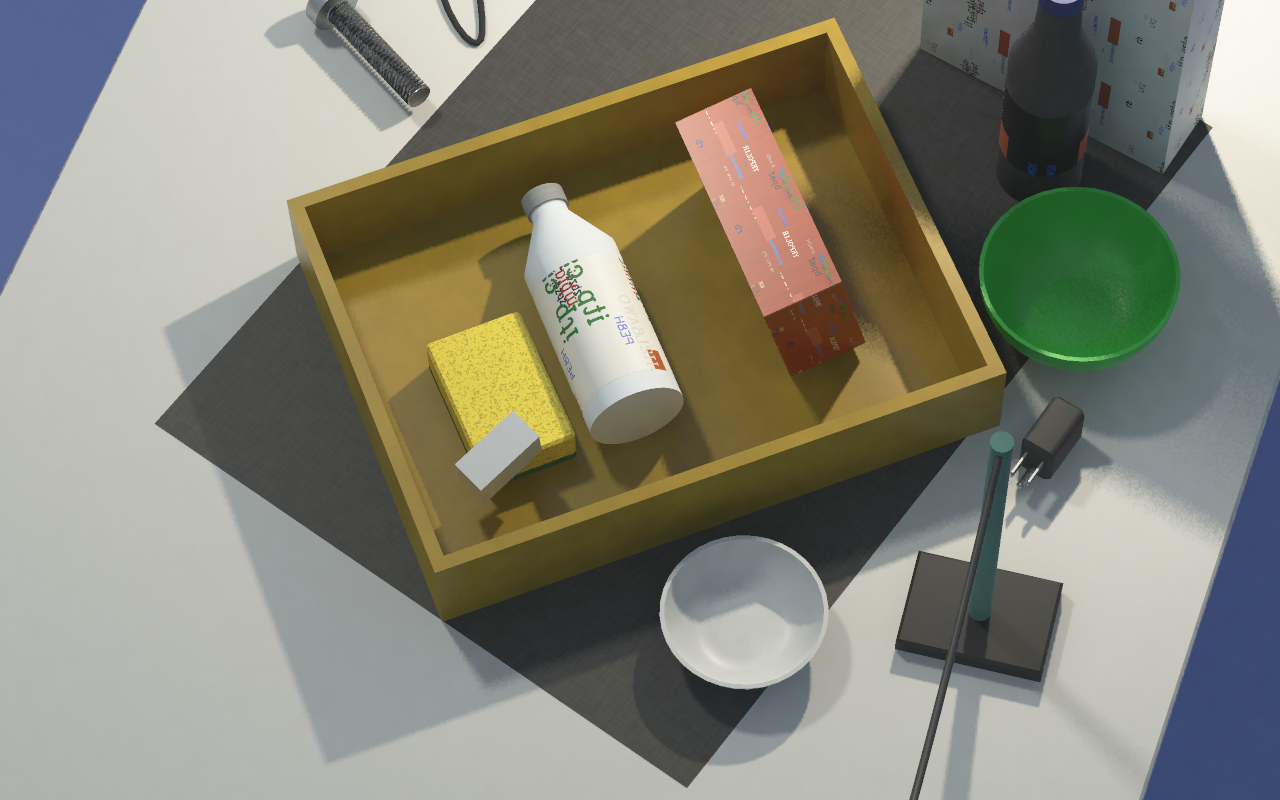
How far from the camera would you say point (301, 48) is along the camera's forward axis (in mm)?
2885

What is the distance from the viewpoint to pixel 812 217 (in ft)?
9.211

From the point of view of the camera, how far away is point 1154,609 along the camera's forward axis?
104.96 inches

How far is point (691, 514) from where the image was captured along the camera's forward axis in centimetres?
267.2

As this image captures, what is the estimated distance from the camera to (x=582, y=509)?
8.610 feet

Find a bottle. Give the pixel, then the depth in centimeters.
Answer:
[596, 323], 269.6 centimeters

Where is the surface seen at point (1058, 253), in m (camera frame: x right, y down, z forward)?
(0.288, -0.101, 2.782)

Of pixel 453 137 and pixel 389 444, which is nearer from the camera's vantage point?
pixel 389 444

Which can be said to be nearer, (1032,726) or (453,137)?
(1032,726)

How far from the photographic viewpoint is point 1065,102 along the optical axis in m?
2.694

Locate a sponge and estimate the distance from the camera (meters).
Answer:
(500,386), 2.714 meters

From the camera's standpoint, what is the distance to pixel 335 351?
108.82 inches

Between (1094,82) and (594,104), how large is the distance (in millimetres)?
341

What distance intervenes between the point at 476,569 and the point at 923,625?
0.295 metres

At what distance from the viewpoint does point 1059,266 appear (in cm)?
278.3

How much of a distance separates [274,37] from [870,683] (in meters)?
0.653

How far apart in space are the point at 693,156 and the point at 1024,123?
224 mm

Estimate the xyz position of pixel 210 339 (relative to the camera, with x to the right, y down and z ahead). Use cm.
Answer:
(-29.5, -4.1, 277.5)

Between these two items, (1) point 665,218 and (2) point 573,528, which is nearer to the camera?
(2) point 573,528
